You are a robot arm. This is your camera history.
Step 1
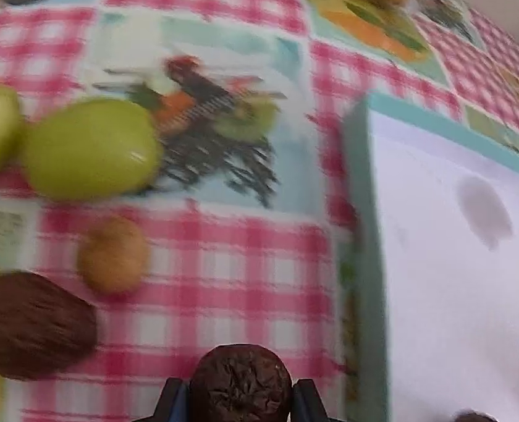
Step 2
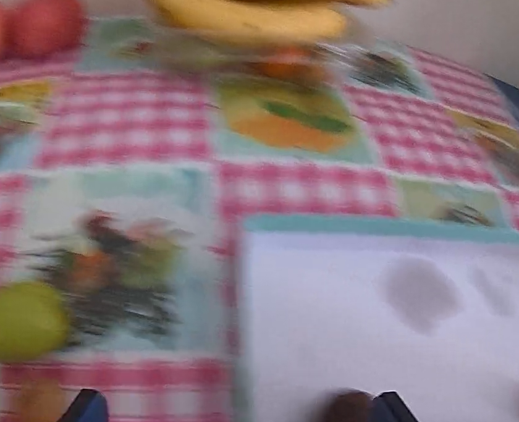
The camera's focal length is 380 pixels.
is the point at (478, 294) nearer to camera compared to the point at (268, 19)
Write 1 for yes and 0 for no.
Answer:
1
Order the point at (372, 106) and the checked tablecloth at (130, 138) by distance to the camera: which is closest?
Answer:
checked tablecloth at (130, 138)
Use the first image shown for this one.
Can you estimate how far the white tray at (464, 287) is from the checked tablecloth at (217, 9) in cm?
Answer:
20.7
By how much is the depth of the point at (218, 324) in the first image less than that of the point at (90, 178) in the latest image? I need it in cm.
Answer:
8.6
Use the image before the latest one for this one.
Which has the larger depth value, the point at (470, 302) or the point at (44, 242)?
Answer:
point at (470, 302)
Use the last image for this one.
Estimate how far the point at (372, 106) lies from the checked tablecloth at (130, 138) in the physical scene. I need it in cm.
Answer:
20.3
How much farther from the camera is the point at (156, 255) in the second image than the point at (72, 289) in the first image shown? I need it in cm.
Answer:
7.8
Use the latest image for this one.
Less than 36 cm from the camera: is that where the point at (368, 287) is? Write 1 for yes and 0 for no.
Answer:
1
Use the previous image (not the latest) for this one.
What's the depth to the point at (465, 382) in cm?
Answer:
15.7
